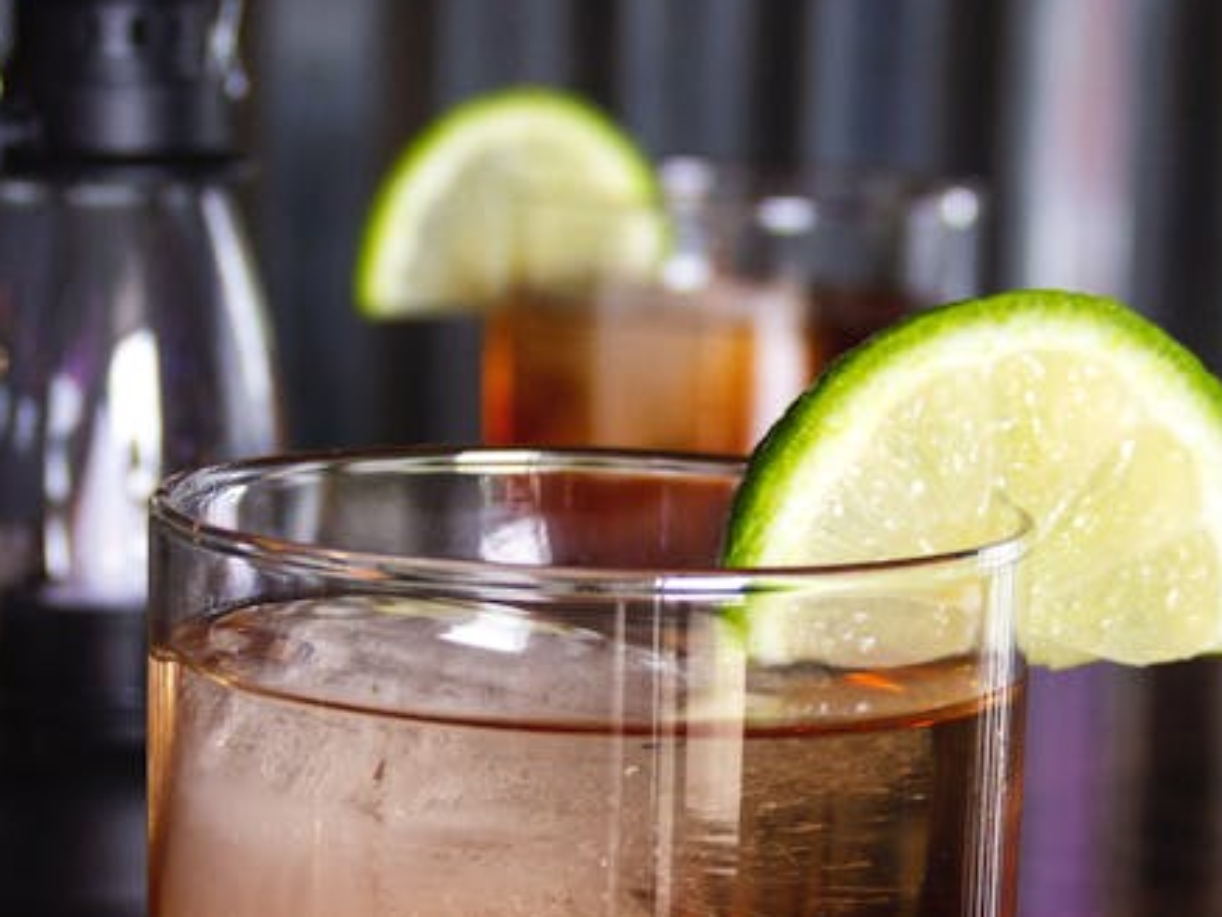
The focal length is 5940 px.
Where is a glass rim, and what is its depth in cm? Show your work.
Pixel: (525, 581)
Edge pixels: (149, 506), (1018, 559)
Size in the image = √((1018 - 149)² + (559 - 506)²) = 871 px
Actual size ≈ 8.4 cm
Depth = focal length · actual size / size in the image = 5940 · 8.4 / 871 = 57.3 cm
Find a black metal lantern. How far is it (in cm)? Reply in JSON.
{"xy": [93, 295], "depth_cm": 82.1}
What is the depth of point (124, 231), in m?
0.82
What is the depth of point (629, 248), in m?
0.93
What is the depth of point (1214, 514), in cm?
62.9
